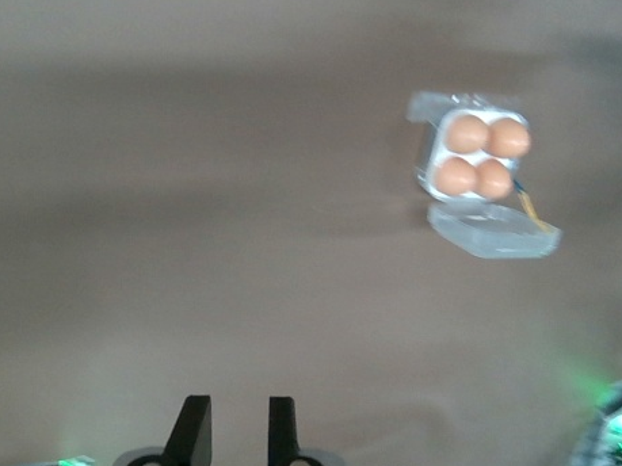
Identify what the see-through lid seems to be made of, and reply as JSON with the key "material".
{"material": "plastic"}
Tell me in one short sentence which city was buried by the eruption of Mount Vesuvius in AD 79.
Pompeii was buried by the eruption of Mount Vesuvius in AD 79.
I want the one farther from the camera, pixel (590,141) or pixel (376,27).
pixel (590,141)
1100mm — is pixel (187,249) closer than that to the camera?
yep
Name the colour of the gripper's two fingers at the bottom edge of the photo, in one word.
Black
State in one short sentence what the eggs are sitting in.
The eggs are in an open plastic carton.
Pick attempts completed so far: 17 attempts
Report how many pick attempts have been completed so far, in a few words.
17 attempts
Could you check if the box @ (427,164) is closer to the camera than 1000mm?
yep
